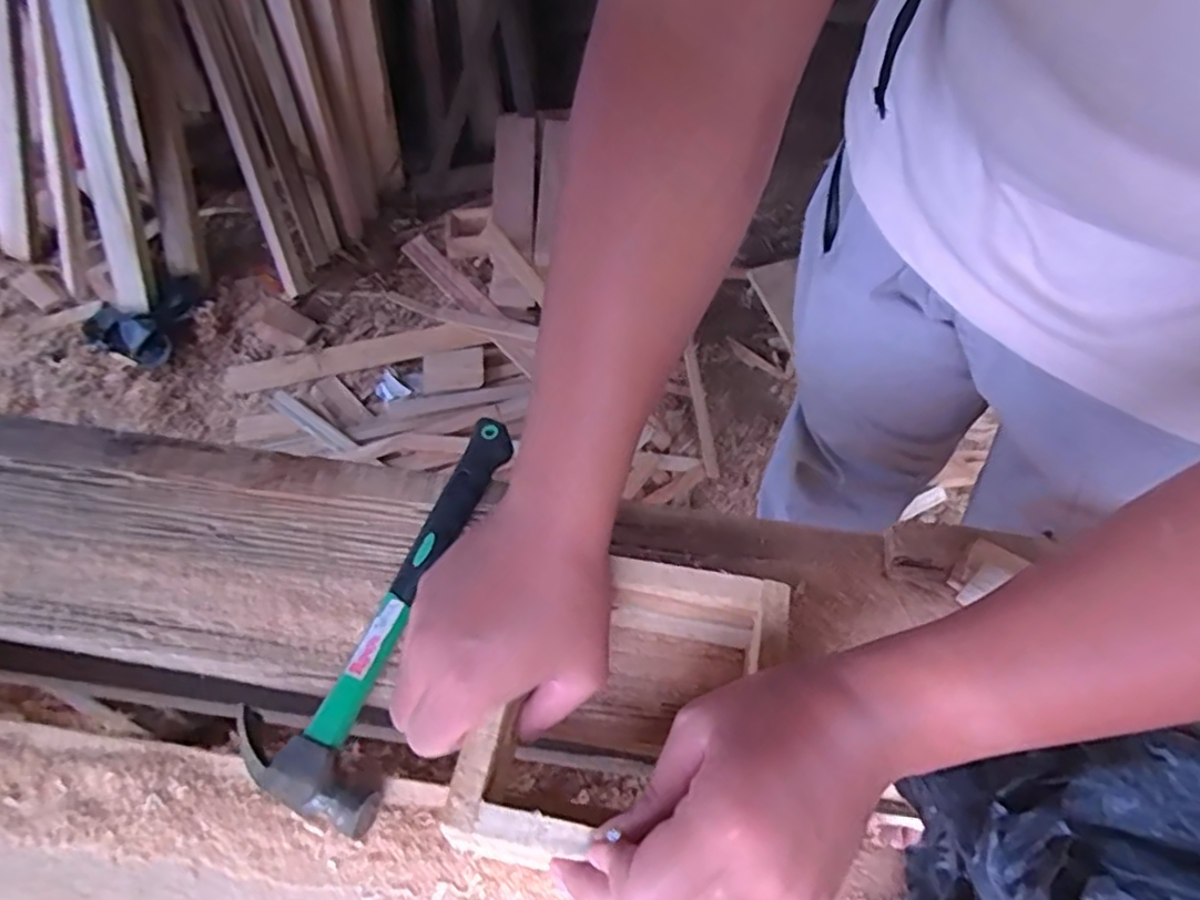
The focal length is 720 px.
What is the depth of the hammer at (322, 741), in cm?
45.1
